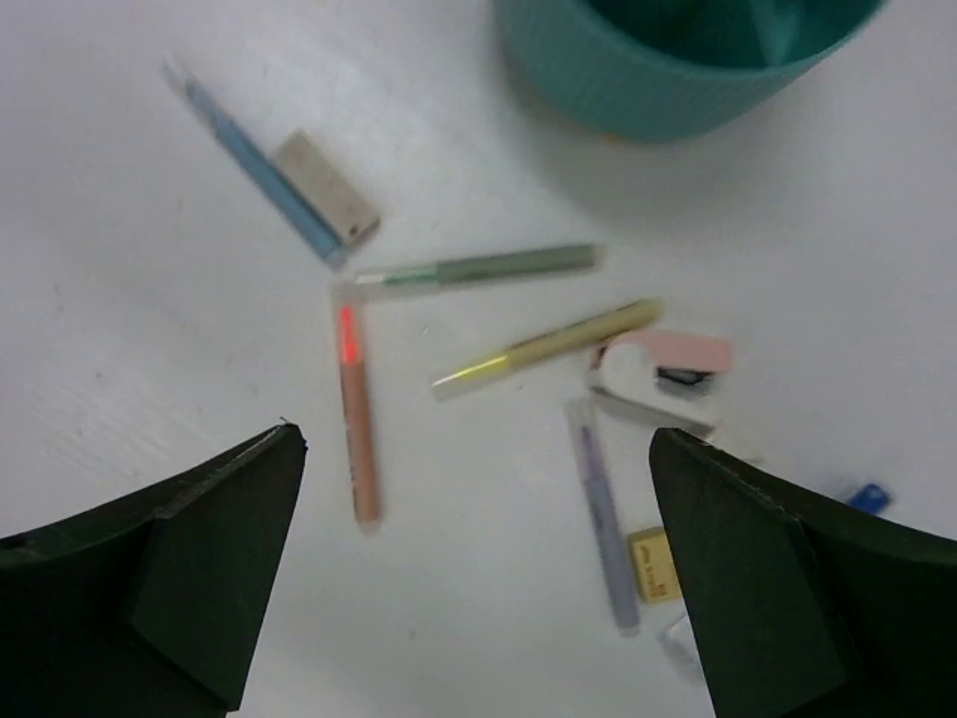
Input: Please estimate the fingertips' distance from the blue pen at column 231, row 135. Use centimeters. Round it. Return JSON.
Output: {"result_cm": 21}
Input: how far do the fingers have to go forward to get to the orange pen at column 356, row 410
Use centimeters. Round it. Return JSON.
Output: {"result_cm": 8}
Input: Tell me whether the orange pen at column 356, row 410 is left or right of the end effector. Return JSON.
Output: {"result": "left"}
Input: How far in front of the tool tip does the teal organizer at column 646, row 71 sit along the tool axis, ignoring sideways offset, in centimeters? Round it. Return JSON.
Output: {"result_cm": 13}
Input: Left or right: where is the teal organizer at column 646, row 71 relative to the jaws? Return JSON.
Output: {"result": "right"}
